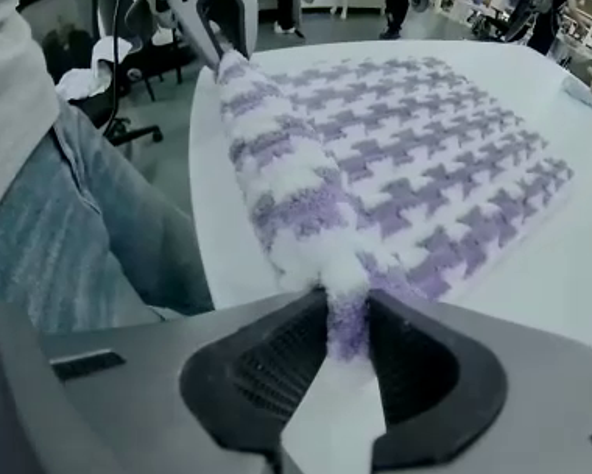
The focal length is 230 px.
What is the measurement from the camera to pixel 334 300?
4.61 inches

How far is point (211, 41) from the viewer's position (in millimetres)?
203

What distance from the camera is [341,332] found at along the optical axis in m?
0.119

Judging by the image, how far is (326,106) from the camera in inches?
11.48

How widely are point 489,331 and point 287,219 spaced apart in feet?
0.341

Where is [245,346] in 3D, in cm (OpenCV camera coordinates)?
(-1.6, 3.4, 7.5)

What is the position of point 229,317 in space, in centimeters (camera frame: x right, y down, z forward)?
(-2.6, 3.1, 9.4)

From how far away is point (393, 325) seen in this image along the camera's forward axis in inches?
3.67

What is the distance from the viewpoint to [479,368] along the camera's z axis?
5.0cm

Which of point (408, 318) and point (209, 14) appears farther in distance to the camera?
point (209, 14)

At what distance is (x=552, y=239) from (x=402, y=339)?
275 mm

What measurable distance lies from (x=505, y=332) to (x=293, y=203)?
0.111 metres

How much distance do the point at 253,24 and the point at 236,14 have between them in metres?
0.024

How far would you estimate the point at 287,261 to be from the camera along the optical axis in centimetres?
12.8

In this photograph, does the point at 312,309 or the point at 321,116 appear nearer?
the point at 312,309

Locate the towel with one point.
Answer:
(433, 169)

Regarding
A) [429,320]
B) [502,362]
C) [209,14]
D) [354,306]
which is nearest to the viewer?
[502,362]

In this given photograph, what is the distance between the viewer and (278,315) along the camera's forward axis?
97 mm
